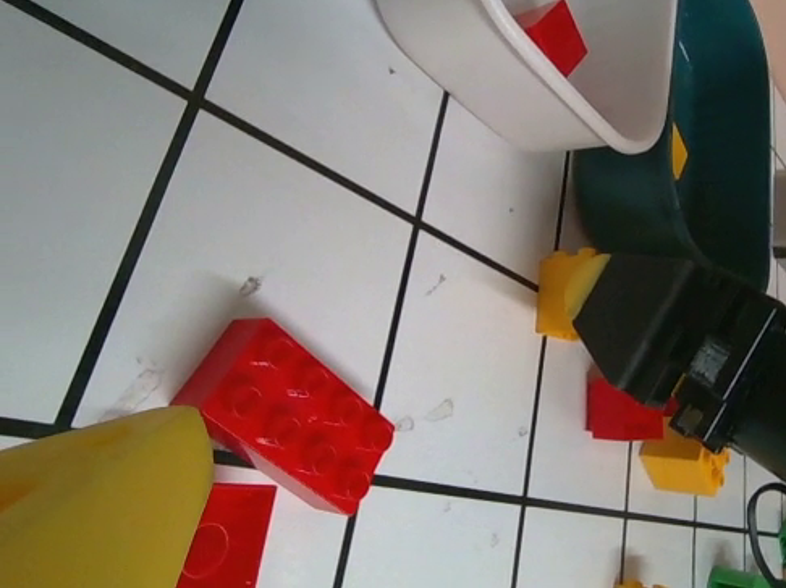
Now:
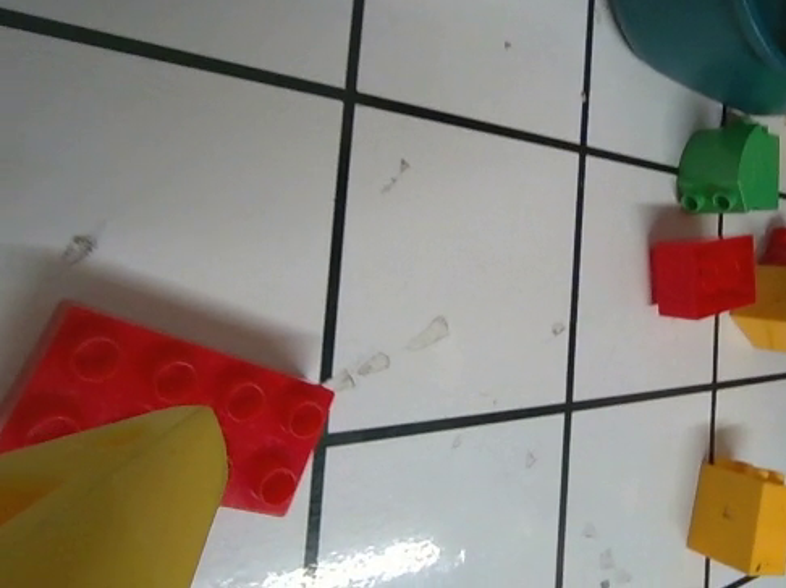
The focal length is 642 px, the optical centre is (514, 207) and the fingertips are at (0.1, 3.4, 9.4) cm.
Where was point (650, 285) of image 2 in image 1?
[586, 413]
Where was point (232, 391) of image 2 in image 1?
[345, 401]
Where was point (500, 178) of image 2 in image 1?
[497, 303]
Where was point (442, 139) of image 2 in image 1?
[466, 267]
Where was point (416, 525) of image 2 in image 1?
[412, 575]
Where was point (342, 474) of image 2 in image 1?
[370, 512]
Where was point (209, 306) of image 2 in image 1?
[316, 348]
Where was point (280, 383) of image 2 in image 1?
[367, 409]
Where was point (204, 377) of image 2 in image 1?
[328, 388]
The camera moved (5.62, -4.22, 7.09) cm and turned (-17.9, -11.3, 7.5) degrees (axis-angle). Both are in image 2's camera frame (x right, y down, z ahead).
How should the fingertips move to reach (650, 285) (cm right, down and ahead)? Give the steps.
Same point in image 1: (586, 413)
Lens distortion: small
With the camera's turn undone = (586, 413) rotated by (17.9, 11.3, -7.5) degrees = (726, 191)
Parallax in y = 191 - 285 = -94 px
Pixels from centre = 191 - 207 = -16 px
Depth = (focal length * move down - pixels from centre * move ahead) / parallax = (642 * (-4.22) - (-16) * 7.09) / (-94) = (-2709.24 - (-113.44)) / (-94) = -2595.8 / (-94) = 27.6 cm
Right of the camera = (x - centre x) * depth / focal length = (650 - 514) * 27.6 / 642 = 5.8 cm
Down from the camera = (y - centre y) * depth / focal length = (285 - 207) * 27.6 / 642 = 3.4 cm
Offset = (right, down, depth) - fingertips = (5.8, 3.4, 27.6) - (0.1, 3.4, 9.4) = (5.7, 0.0, 18.2) cm
Would closing now pinch that exact spot? no
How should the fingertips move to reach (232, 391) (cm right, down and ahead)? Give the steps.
Same point in image 1: (345, 401)
Lens distortion: small
With the camera's turn undone = (345, 401) rotated by (17.9, 11.3, -7.5) degrees = (492, 203)
Parallax in x = 492 - 232 = 260 px
Pixels from centre = 492 - 514 = -22 px
Depth = (focal length * move right - pixels from centre * move ahead) / parallax = (642 * 5.62 - (-22) * 7.09) / 260 = (3608.04 - (-155.98)) / 260 = 3764.02 / 260 = 14.5 cm
Right of the camera = (x - centre x) * depth / focal length = (232 - 514) * 14.5 / 642 = -6.4 cm
Down from the camera = (y - centre y) * depth / focal length = (391 - 207) * 14.5 / 642 = 4.2 cm
Offset = (right, down, depth) - fingertips = (-6.4, 4.2, 14.5) - (0.1, 3.4, 9.4) = (-6.5, 0.8, 5.1) cm
Would closing now pinch that exact spot? no
